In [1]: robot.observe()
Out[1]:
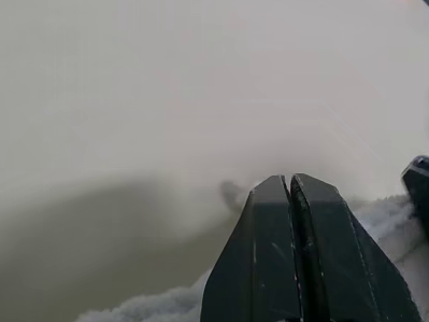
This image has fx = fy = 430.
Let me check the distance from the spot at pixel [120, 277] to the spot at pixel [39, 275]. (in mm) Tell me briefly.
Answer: Close to 17 millimetres.
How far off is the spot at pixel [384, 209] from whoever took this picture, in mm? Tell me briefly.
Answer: About 130 millimetres from the camera.
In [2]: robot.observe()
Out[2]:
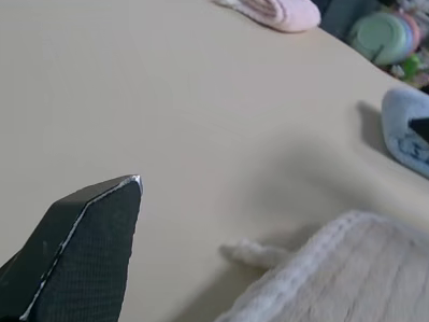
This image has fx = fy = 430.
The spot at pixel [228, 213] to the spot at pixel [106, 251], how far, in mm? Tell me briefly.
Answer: Somewhere around 150 millimetres.
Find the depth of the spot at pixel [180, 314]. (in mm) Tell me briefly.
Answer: Maybe 168 millimetres.
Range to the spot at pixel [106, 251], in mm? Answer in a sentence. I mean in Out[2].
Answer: I'd estimate 84 millimetres.
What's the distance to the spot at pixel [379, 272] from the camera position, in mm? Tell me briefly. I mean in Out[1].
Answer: About 65 millimetres from the camera.
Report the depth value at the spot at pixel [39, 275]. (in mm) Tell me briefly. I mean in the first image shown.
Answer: Looks like 87 millimetres.
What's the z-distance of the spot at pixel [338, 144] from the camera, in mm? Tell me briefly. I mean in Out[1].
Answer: Roughly 196 millimetres.
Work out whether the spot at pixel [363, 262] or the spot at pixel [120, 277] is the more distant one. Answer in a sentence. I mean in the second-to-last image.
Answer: That would be the spot at pixel [120, 277].
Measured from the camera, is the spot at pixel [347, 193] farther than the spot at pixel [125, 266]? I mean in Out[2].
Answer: yes
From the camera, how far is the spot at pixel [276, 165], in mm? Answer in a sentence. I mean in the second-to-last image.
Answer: It's about 157 millimetres away.
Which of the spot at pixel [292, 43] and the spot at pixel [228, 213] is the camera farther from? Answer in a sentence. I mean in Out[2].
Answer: It would be the spot at pixel [292, 43].
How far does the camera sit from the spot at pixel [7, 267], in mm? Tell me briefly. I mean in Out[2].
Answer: Around 68 millimetres.
